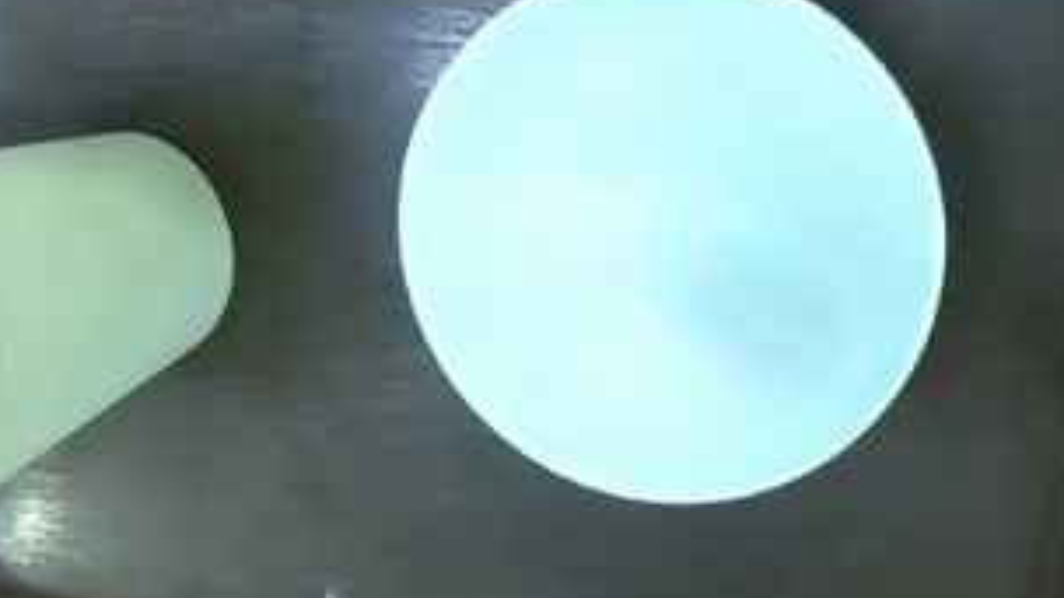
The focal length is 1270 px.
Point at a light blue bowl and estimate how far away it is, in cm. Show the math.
Pixel: (677, 215)
Endpoints: (400, 232), (943, 232)
Apparent size = 943 - 400 = 543 px
Physical size ≈ 11.3 cm
Distance from the camera = focal length · physical size / apparent size = 1270 · 11.3 / 543 = 26.4 cm
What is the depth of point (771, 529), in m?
0.329
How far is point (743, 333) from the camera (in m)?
0.265
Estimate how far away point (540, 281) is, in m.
0.269
